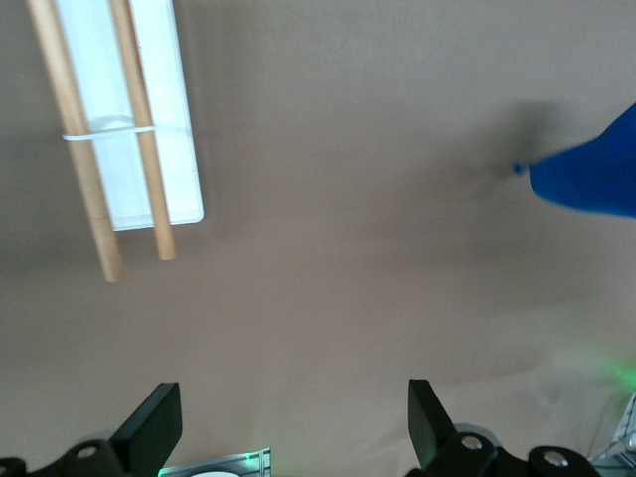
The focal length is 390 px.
[request] Estimate depth: the towel at column 591, row 179. I need it in millimeters. No need to be exact.
[reply] Approx. 403mm
[request] I need to center on the towel at column 591, row 179. Shift left or right?
[reply] Right
[request] Vertical offset of the towel at column 591, row 179 w.r.t. gripper axis, gripper frame. I need it in millimeters. No need to be exact.
[reply] 108mm up
